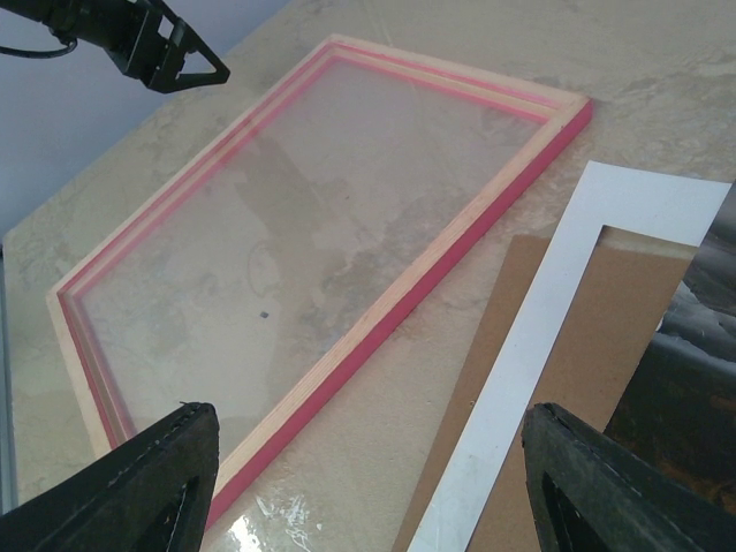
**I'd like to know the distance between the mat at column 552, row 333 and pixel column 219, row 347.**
roughly 24.8 centimetres

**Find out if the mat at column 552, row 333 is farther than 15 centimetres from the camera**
yes

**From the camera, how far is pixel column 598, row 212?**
roughly 28.8 centimetres

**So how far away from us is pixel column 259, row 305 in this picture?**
roughly 36.8 centimetres

